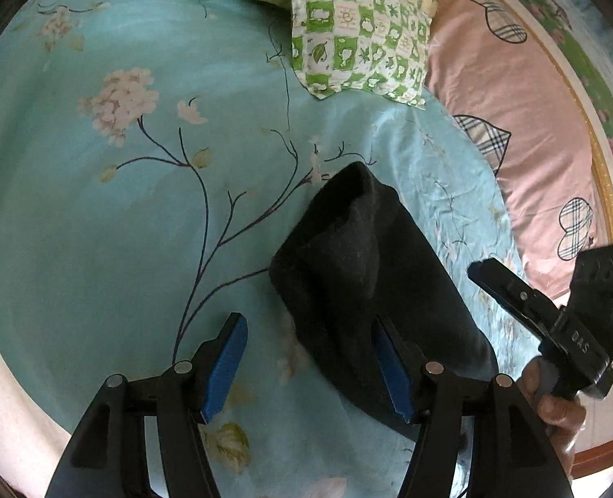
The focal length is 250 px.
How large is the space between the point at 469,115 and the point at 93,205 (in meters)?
0.65

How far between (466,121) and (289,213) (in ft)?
1.81

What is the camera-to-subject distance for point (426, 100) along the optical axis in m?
0.43

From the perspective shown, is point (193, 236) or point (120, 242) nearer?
point (120, 242)

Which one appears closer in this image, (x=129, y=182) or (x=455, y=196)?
(x=129, y=182)

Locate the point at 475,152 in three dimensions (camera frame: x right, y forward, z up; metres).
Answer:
(0.379, 0.445, 0.220)

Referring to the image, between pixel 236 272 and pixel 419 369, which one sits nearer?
pixel 419 369

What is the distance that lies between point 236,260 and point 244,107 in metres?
0.12

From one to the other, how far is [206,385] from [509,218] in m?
0.71

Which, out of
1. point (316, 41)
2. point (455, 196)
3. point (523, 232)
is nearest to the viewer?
point (316, 41)

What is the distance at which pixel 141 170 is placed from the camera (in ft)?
0.36

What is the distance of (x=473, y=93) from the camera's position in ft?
1.28

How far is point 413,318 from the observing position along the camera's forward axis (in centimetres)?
16.2

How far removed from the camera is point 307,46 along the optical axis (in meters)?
0.22

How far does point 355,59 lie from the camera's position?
24.5cm

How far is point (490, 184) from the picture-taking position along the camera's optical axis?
45.7cm

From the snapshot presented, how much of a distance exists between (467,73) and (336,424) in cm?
64.5

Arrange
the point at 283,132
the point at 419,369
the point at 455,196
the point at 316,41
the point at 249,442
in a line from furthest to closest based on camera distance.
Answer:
1. the point at 455,196
2. the point at 316,41
3. the point at 283,132
4. the point at 249,442
5. the point at 419,369

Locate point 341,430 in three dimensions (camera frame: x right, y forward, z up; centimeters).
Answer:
(2.1, 12.3, -11.0)

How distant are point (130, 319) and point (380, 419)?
0.16m

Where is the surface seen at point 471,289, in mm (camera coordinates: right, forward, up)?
(235, 301, -58)

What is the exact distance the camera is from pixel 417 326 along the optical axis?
6.38 inches

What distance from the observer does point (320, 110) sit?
232 millimetres
